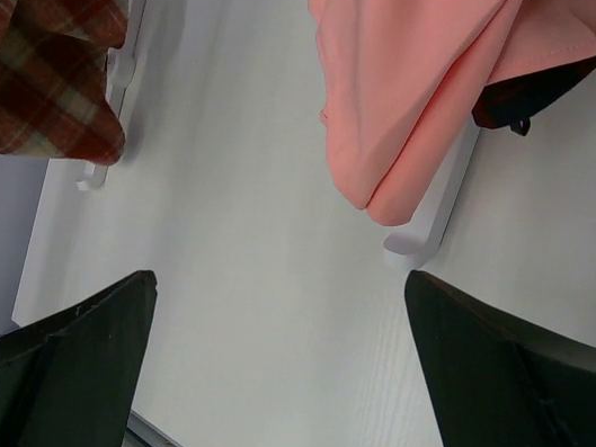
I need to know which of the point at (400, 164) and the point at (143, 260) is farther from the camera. the point at (143, 260)
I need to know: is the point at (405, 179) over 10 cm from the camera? yes
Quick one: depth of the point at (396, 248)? 31.5 cm
